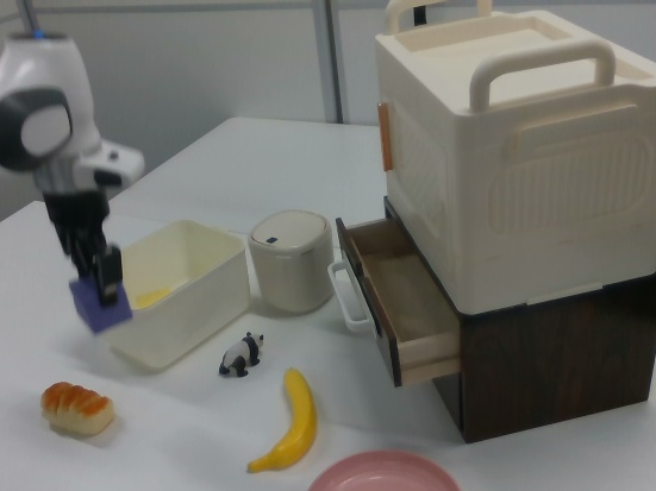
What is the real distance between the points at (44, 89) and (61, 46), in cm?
5.6
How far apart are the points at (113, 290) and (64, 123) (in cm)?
25.1
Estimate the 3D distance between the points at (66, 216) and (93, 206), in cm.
3.5
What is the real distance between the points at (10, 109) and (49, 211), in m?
0.19
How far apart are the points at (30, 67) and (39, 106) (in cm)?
4.9
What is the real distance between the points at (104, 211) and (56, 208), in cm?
5.7
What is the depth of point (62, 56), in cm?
79.2
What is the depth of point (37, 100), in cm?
75.2
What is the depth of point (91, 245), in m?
0.91
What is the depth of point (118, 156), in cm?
87.5
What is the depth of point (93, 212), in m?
0.90
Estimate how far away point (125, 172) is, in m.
0.86
